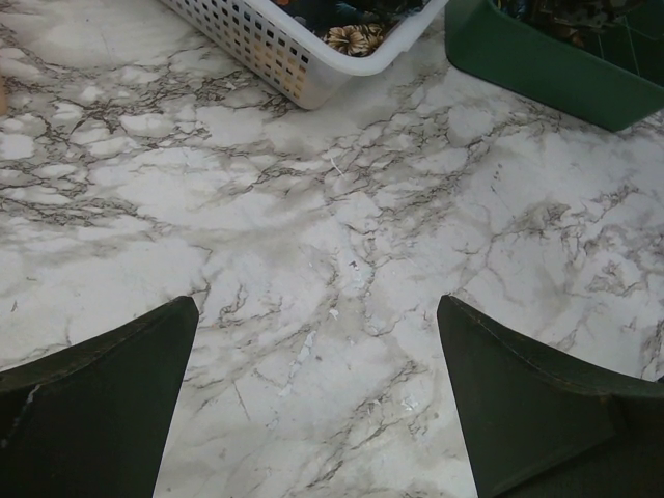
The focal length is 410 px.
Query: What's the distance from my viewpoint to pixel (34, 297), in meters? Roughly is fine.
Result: 0.26 meters
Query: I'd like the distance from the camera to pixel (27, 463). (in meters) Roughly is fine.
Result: 0.07 meters
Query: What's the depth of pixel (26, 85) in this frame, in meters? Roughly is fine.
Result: 0.30 meters
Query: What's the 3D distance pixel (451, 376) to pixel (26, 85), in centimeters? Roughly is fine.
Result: 36 centimeters
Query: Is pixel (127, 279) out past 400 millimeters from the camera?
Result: no
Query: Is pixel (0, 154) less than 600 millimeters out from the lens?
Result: yes
